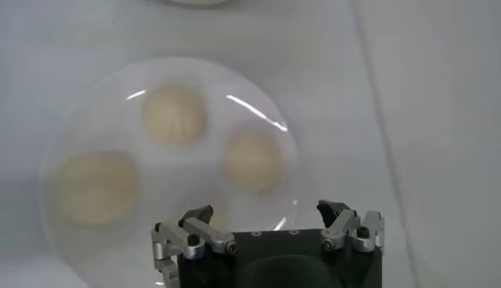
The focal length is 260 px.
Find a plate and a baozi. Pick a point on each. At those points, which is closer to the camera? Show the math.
Plate: pixel (87, 110), depth ≈ 31.0 cm
Baozi: pixel (252, 160), depth ≈ 37.7 cm
Compare the depths: 31.0 < 37.7
Closer to the camera: plate
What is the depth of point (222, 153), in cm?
36.5
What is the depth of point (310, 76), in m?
0.460
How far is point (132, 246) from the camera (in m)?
0.307
